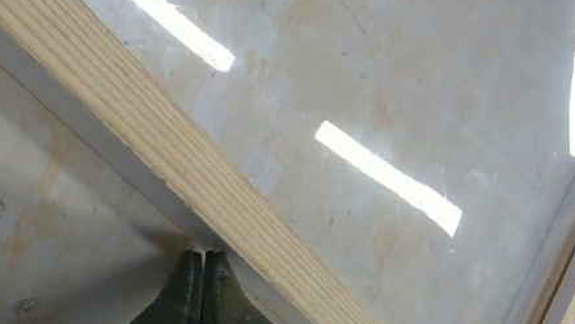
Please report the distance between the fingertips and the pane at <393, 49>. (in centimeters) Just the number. 10.2
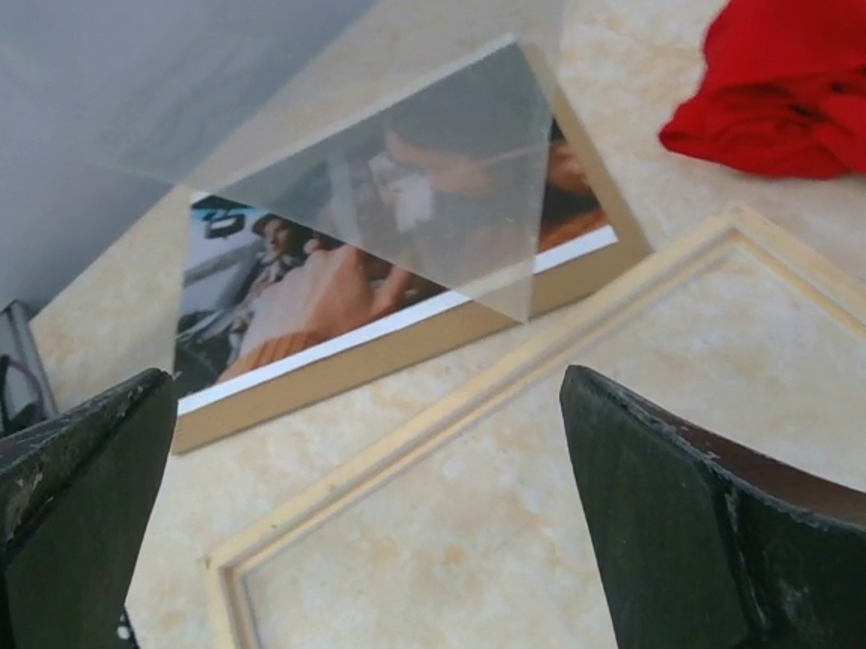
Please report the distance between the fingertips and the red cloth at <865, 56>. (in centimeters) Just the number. 41.0
